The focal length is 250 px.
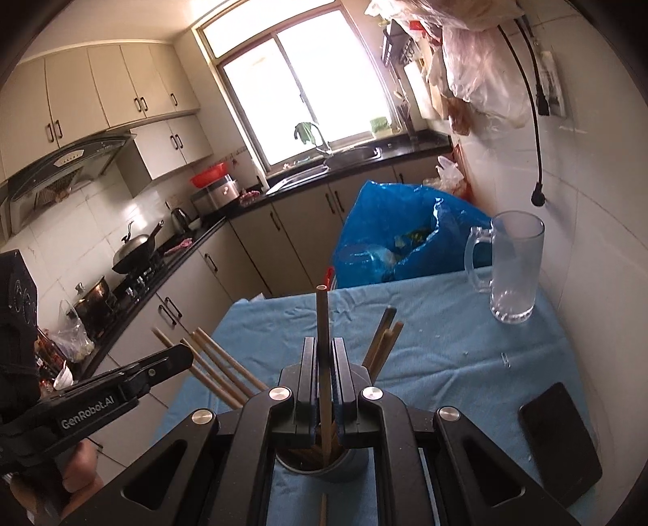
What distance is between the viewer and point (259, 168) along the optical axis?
65.55 inches

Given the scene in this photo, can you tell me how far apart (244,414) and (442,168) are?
1.13m

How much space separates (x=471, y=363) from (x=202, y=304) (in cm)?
130.8

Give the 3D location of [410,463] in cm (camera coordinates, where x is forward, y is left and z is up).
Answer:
(4.8, -2.3, -4.7)

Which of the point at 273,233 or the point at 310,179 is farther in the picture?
the point at 273,233

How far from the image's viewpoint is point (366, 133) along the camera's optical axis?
5.278 ft

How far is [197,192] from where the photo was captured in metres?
1.44

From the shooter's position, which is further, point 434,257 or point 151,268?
point 151,268

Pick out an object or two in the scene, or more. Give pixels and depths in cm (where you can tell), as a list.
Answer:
- blue rubbish bag (397, 247): 70.7 cm
- glass mug (512, 266)
- metal cup (328, 465): 16.9 cm
- black phone (558, 441)
- blue cloth (425, 347): 33.5 cm

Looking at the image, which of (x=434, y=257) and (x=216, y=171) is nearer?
(x=434, y=257)

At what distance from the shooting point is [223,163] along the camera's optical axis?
173.2cm

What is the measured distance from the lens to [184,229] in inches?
64.31

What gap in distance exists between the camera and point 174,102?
4.210 ft

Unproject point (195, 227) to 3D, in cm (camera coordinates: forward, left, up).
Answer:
(160.7, 89.3, 37.8)

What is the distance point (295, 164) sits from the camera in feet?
6.04

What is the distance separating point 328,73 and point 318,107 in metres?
0.30

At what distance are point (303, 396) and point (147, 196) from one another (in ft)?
6.64

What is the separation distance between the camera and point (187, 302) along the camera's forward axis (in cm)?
117.0
